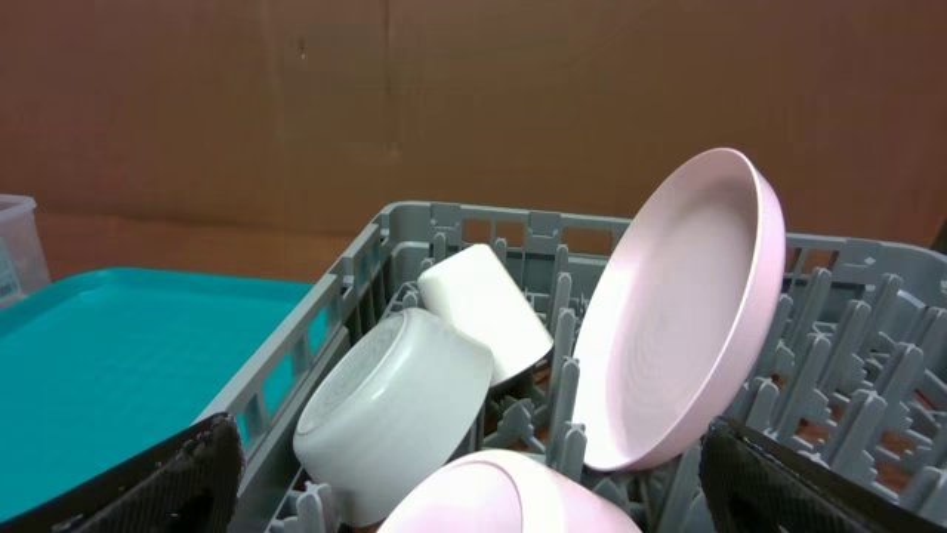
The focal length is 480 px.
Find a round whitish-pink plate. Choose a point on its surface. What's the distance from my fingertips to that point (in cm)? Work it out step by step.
Where the fingertips would meet: pixel (468, 441), depth ≈ 9.5 cm
Round whitish-pink plate: pixel (682, 305), depth ≈ 28.1 cm
Forward = object depth − fingertip depth = 28.1 − 9.5 = 18.6 cm
Right of the fingertips ≈ 12.5 cm
Down from the fingertips ≈ -1.1 cm
Straight-line distance = √(forward² + right² + down²) = √(18.6² + 12.5² + (-1.1)²) = 22.4 cm
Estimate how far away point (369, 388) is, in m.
0.219
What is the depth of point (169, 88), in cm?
59.1
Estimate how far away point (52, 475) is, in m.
0.292
